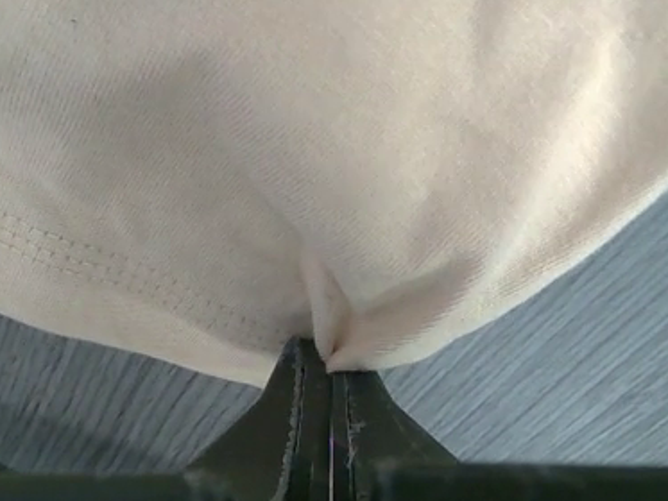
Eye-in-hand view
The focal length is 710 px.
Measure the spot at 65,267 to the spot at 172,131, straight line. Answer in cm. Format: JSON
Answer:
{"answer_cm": 4.1}
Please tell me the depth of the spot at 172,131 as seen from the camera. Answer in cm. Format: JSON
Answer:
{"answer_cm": 11.8}
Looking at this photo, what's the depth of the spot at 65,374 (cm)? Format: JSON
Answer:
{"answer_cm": 16.3}
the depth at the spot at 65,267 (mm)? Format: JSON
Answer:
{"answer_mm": 138}
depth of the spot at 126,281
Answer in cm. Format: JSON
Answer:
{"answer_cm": 14.0}
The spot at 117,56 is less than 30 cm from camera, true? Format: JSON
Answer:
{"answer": true}
